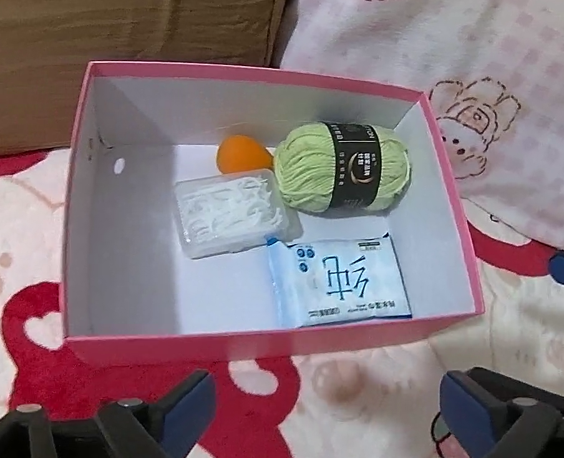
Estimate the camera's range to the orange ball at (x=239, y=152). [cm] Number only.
38.4
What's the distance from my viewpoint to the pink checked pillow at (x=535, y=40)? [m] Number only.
0.348
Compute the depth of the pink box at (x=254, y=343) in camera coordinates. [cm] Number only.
31.5
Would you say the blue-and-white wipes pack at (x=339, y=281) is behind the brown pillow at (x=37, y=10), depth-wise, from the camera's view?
yes
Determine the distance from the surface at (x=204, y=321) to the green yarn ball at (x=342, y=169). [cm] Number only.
16.1
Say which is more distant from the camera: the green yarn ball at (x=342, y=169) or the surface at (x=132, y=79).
green yarn ball at (x=342, y=169)
